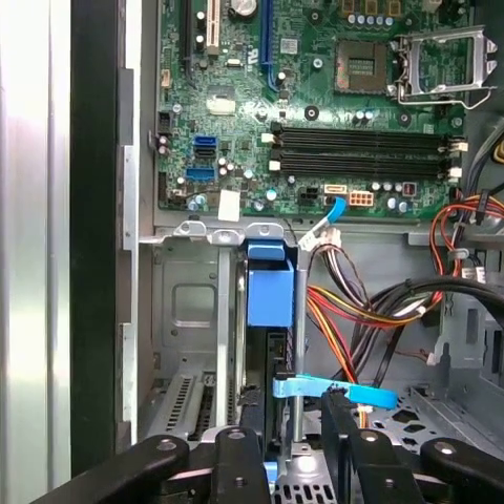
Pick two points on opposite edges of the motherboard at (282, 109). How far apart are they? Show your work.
Actual size ≈ 24.4 cm
Edge pixels: (159, 109), (463, 109)
Size in pixels = 463 − 159 = 304 px
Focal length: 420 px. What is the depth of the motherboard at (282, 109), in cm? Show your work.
Distance = focal length × actual size / size in pixels = 420 × 24.4 / 304 = 33.7 cm
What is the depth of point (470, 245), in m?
0.318
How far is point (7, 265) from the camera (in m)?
0.340
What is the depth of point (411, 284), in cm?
29.6
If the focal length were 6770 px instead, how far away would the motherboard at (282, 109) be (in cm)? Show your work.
Distance = focal length × actual size / size in pixels = 6770 × 24.4 / 304 = 543.4 cm
